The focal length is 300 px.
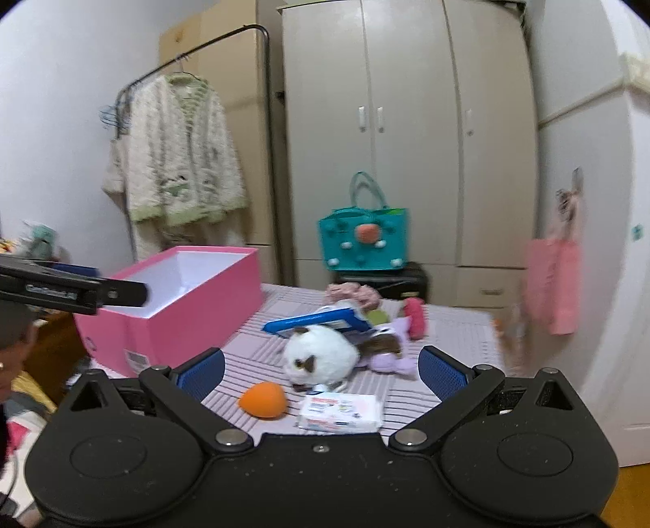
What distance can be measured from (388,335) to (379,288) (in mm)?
699

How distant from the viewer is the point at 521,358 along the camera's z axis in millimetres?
1049

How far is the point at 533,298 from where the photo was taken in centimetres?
87.4

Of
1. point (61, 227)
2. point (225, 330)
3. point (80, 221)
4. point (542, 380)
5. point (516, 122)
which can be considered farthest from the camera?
point (80, 221)

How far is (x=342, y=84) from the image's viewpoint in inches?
40.52

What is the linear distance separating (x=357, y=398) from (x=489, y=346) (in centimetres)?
24.1

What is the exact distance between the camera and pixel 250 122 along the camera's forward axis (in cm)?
127.4

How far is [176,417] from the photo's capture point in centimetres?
6.1

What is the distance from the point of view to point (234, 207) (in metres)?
1.278

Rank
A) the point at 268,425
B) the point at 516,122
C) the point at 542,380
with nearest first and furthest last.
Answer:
the point at 542,380
the point at 268,425
the point at 516,122

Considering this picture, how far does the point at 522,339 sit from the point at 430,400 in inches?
39.21

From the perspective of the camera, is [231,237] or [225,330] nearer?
[225,330]

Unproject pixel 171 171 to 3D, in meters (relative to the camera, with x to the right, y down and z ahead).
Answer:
(-0.569, -0.425, 1.013)

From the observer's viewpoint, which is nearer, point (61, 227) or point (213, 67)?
point (61, 227)

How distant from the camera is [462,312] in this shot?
0.510m

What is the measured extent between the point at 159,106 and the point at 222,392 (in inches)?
43.61

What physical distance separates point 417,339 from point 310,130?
100.6 cm

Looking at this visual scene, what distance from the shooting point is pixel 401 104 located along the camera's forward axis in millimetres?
1007

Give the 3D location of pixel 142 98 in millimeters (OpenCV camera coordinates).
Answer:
(-675, -698, 855)

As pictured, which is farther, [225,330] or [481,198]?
[481,198]

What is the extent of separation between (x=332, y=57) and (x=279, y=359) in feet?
3.878

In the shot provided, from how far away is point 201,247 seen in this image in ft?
1.902

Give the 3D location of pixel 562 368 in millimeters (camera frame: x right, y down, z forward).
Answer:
(767, 274, 699)
